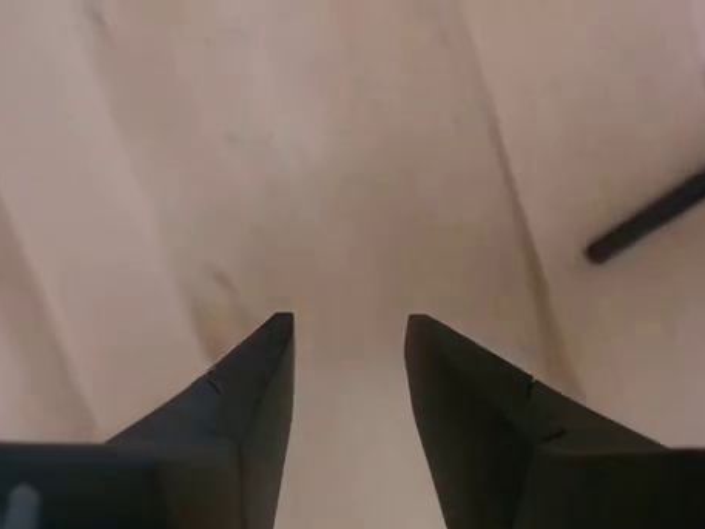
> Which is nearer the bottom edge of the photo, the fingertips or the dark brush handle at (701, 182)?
The fingertips.
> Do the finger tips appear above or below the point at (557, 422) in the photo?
Above.
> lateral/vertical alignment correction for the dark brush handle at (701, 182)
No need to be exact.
Right: 3 in / up: 1 in.
